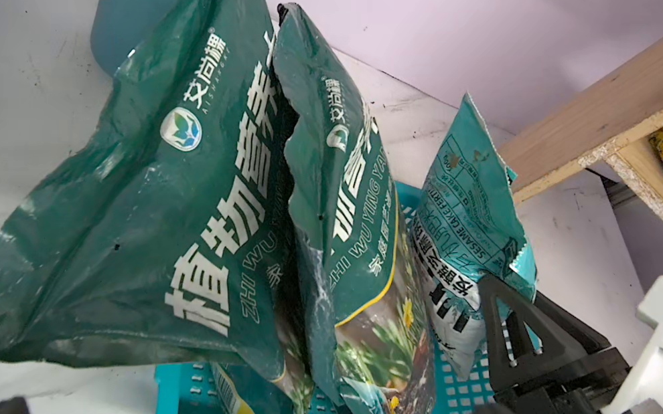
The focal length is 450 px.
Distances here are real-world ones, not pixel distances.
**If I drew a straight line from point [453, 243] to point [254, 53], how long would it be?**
217 millimetres.

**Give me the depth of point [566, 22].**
669 millimetres.

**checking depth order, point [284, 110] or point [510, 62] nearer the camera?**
Point [284, 110].

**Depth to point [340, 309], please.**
234 millimetres.

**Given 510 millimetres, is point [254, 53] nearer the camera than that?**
Yep.

